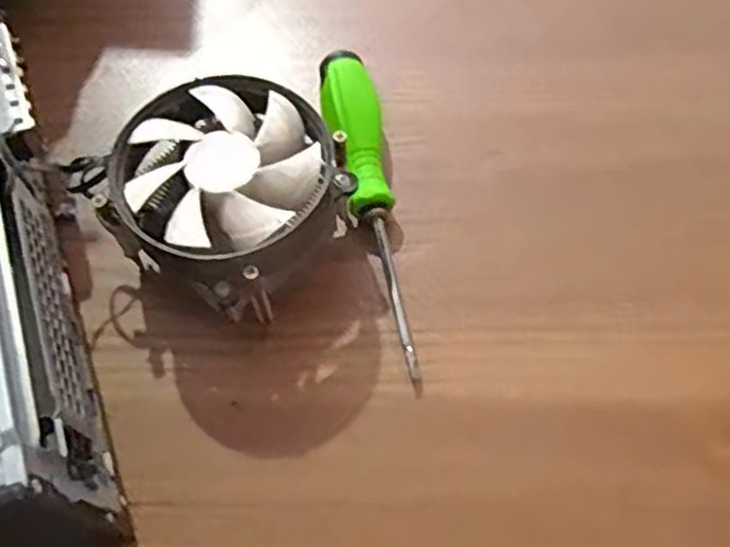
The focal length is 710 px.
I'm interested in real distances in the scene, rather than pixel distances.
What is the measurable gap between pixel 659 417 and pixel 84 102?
1.132 feet

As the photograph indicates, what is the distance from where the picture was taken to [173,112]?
0.325 meters

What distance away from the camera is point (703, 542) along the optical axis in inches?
11.35

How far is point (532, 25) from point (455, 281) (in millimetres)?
182

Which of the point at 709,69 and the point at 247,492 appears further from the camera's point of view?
the point at 709,69

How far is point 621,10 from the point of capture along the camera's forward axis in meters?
0.429

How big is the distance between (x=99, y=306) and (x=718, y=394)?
28.9 centimetres

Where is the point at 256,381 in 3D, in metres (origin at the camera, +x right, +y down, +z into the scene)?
(-0.050, 0.050, 0.324)

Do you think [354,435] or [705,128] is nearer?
[354,435]

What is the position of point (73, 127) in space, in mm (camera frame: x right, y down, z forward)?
(-164, -82, 394)

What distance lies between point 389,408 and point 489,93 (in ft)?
0.642

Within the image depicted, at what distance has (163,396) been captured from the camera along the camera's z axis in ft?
1.056

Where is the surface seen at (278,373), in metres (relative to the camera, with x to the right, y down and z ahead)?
(-0.040, 0.046, 0.325)

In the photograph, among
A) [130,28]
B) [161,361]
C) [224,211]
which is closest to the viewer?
[224,211]

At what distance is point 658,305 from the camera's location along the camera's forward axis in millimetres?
336

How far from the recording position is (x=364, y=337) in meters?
0.333

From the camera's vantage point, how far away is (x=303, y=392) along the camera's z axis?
322 millimetres

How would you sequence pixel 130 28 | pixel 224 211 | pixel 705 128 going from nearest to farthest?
1. pixel 224 211
2. pixel 705 128
3. pixel 130 28

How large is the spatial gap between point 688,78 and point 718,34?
0.041 metres

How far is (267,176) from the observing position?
29.8 centimetres

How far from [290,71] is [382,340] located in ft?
0.595

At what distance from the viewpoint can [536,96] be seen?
0.402 meters
